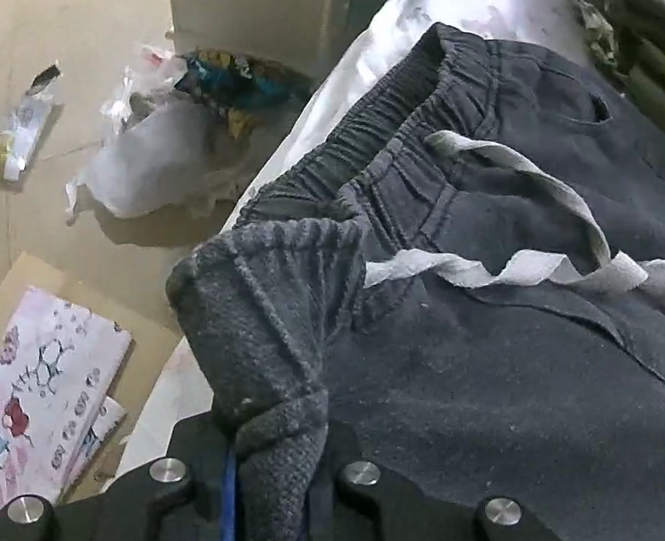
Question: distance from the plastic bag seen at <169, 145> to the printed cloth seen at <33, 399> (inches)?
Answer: about 17.1 in

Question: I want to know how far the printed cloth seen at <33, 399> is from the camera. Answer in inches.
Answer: about 17.3 in

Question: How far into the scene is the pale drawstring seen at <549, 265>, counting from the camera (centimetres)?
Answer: about 18.9 cm

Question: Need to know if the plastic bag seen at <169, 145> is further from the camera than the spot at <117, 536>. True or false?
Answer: true

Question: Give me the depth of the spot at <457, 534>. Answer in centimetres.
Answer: about 6.9 cm

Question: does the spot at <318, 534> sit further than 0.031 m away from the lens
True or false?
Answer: true

